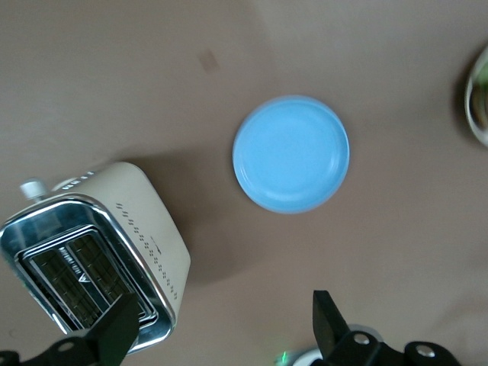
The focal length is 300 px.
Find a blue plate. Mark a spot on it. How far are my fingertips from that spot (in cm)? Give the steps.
Where the fingertips would meet: at (227, 297), depth ~ 16.4 cm
Blue plate: at (290, 154), depth ~ 51.7 cm
Ahead = object depth - fingertip depth = 51.7 - 16.4 = 35.3 cm
Right of the fingertips ~ 8.8 cm
Down from the fingertips ~ -11.8 cm
Distance = sqrt(ahead**2 + right**2 + down**2) = sqrt(35.3**2 + 8.8**2 + (-11.8)**2) = 38.2 cm
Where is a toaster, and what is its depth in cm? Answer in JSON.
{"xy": [99, 239], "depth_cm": 36.2}
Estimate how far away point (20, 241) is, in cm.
35.5
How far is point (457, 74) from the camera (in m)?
0.49
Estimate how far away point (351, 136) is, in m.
0.52
